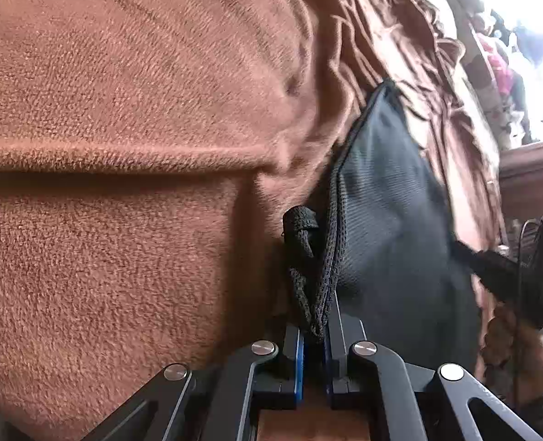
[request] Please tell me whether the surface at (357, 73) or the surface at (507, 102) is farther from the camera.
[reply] the surface at (507, 102)
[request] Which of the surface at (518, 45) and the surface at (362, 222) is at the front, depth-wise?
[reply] the surface at (362, 222)
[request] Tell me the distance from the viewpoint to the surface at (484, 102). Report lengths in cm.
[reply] 119.1 cm
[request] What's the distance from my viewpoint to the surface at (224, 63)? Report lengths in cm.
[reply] 13.2 cm
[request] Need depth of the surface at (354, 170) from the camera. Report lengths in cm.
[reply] 17.4 cm
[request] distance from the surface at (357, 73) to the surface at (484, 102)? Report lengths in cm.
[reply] 160.3 cm
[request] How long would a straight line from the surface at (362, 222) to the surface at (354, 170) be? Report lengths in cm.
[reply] 3.4 cm
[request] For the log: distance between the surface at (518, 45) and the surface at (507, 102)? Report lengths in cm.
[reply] 64.1 cm
